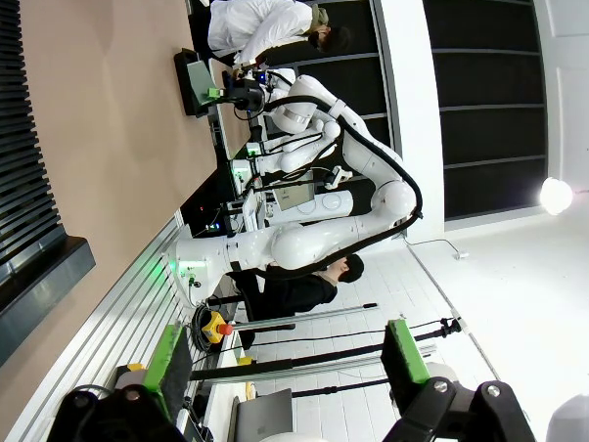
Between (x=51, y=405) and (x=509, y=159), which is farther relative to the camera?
(x=509, y=159)

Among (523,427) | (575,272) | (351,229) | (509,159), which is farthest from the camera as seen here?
(509,159)

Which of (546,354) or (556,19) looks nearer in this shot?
(546,354)

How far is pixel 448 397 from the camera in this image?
95 mm

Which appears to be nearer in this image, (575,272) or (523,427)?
(523,427)

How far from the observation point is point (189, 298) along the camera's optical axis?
969mm

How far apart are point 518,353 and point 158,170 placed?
3624 millimetres

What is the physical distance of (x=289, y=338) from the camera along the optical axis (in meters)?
3.774

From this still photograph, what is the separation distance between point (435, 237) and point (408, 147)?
1509 mm

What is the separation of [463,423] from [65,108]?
45.6 cm

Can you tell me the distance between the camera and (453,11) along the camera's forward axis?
4.203 meters

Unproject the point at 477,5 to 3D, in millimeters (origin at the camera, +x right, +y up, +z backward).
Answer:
(2774, 3272, -4139)

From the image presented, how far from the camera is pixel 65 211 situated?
331 mm

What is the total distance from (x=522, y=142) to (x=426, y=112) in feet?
6.683

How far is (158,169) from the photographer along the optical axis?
0.628 meters

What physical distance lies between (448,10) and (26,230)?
5.612 m

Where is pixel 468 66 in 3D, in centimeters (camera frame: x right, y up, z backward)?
(259.8, 233.0, -451.5)

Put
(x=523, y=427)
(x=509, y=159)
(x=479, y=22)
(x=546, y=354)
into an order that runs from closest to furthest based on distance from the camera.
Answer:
1. (x=523, y=427)
2. (x=546, y=354)
3. (x=479, y=22)
4. (x=509, y=159)

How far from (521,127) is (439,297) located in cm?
329.6

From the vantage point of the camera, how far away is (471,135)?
4.910 metres

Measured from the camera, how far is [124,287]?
2.272 ft

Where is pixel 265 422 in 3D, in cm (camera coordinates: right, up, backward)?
(-9.0, -64.0, -99.6)

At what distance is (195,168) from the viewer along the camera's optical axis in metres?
0.866
